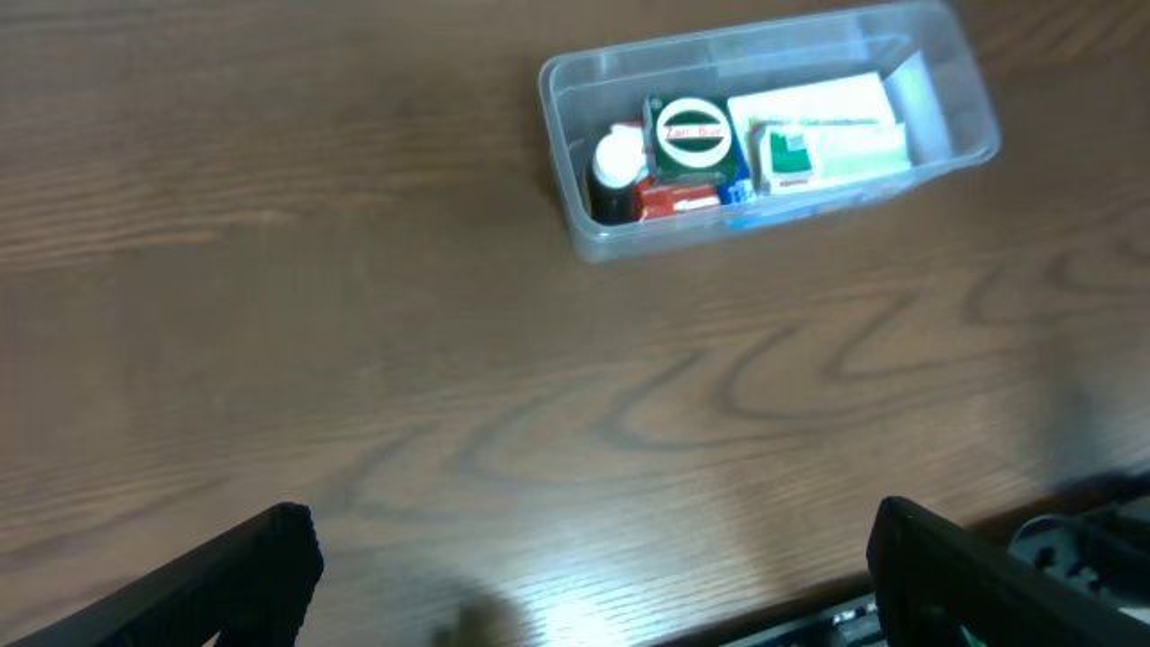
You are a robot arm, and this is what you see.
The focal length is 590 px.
Input: Estimate the camera's range to the white cap at pixel x=620, y=160. Measure in cm.
Output: 36.6cm
Input: the white cap at pixel x=620, y=160 broader than 1cm
Output: Yes
